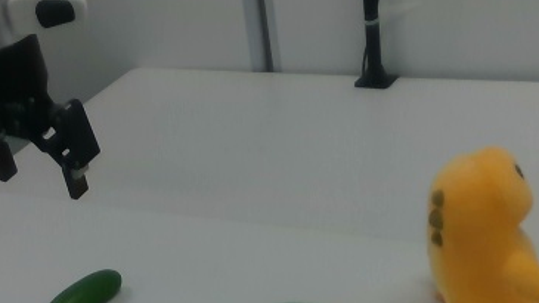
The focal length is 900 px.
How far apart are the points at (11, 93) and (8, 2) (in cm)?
8.4
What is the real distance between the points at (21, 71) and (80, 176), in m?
0.119
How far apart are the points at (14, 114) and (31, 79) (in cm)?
5.0
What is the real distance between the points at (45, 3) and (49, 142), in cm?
13.3
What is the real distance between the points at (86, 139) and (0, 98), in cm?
8.7
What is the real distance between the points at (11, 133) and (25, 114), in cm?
3.9
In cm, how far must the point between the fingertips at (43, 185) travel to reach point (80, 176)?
6.2
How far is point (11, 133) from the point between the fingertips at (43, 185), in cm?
6.8
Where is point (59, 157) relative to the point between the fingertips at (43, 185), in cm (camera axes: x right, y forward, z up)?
2.9, -6.1, 2.1
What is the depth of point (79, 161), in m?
0.839
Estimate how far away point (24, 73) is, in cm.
79.8
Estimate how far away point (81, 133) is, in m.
0.832
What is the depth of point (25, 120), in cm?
83.6
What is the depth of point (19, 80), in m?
0.799
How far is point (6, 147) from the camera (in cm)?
91.3
